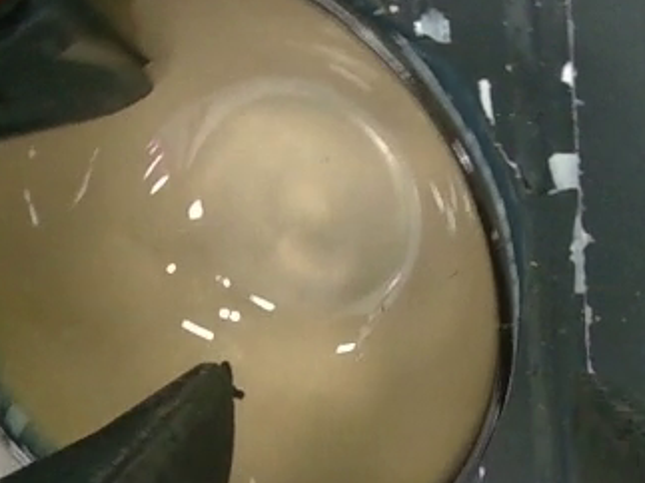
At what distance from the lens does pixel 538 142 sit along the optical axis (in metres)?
0.27

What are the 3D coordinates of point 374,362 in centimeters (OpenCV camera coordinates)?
(1.2, 2.7, 19.3)

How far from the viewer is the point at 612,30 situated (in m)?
0.25

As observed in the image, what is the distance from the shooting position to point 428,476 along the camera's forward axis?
161mm

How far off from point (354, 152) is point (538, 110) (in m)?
0.10

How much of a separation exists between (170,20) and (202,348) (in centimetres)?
8.0

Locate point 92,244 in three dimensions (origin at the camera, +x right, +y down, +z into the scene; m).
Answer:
(-0.050, 0.001, 0.198)

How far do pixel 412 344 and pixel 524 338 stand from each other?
10.9cm

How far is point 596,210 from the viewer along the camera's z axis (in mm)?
259

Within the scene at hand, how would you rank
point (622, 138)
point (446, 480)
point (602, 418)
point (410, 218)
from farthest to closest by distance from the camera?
point (622, 138)
point (410, 218)
point (446, 480)
point (602, 418)

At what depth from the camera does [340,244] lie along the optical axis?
0.20m

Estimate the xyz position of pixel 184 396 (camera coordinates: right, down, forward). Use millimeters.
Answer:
(-19, 22, 123)

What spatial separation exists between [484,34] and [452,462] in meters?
0.16

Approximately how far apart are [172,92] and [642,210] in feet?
0.48

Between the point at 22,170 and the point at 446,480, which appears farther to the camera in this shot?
the point at 22,170

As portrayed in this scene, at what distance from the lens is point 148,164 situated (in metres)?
0.20

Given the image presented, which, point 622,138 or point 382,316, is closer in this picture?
point 382,316

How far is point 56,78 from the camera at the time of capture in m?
0.15

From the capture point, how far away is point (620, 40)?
0.25 m

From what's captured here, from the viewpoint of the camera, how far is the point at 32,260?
19.2 cm

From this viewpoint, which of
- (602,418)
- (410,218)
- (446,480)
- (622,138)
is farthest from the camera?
(622,138)

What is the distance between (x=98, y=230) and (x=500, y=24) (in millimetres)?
141

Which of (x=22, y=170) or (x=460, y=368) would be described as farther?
(x=22, y=170)
